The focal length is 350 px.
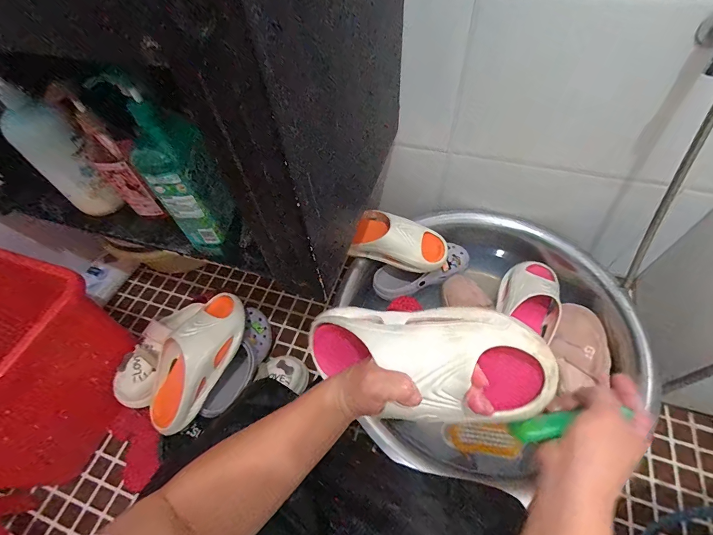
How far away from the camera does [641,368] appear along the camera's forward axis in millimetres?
636

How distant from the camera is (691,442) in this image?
68.8 cm

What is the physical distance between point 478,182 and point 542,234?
0.620 ft

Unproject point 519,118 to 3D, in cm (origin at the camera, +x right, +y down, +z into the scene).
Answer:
(32.3, -29.4, 68.4)

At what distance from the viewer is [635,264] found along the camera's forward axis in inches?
26.29

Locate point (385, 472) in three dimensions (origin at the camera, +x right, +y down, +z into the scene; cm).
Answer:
(3.3, 23.5, 39.7)

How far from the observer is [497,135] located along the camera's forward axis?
713 mm

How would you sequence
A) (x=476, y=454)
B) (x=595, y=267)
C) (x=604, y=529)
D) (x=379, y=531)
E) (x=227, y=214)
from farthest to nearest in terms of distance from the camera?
(x=595, y=267) → (x=476, y=454) → (x=227, y=214) → (x=379, y=531) → (x=604, y=529)

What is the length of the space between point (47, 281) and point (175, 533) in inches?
21.84

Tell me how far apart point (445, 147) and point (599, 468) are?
0.625 m

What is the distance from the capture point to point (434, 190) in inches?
32.44

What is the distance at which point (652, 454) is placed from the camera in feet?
2.223

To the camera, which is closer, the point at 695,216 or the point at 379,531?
the point at 379,531

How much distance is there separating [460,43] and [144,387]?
0.857m

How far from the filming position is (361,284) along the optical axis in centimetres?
80.9

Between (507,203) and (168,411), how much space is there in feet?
2.843

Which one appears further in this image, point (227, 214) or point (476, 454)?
point (476, 454)

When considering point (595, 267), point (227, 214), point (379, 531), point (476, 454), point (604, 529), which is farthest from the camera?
point (595, 267)

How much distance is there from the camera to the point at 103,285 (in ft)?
3.165

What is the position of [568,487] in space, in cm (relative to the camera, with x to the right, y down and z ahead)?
(16.4, 17.1, 26.8)

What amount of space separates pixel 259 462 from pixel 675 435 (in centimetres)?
84.2

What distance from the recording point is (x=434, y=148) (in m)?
0.748

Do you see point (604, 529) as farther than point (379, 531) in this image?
No
